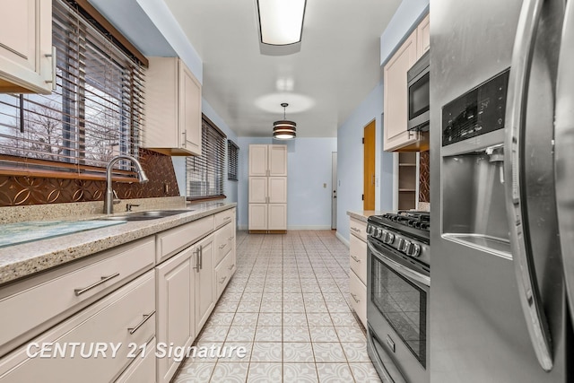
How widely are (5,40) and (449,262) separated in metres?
1.63

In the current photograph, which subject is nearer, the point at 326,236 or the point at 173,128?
the point at 173,128

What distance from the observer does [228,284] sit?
2.98 meters

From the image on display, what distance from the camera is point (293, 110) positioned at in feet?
16.0

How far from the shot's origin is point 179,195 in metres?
3.22

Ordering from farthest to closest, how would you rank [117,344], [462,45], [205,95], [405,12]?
1. [205,95]
2. [405,12]
3. [117,344]
4. [462,45]

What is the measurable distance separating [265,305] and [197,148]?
1732mm

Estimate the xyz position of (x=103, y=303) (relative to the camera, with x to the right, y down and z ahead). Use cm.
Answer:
(-59, 36, 87)

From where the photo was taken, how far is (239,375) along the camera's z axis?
156cm

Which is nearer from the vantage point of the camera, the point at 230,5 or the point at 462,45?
the point at 462,45

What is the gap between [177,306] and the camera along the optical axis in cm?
144

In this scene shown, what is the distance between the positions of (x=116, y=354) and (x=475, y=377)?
3.59 feet

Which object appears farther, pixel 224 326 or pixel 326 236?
pixel 326 236

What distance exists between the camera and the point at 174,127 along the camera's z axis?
2.39 m

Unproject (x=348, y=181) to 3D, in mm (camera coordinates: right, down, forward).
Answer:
(1181, -190, 5207)

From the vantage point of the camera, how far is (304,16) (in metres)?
2.14

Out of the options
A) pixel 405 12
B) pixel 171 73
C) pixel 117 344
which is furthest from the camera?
pixel 171 73

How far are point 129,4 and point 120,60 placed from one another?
49cm

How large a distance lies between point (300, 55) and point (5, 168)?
8.39 ft

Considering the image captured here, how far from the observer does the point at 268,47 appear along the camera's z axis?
2.73m

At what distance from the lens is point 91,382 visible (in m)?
0.82

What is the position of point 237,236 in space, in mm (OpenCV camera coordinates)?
(-1115, 1004, 6066)

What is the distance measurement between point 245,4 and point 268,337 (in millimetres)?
2530
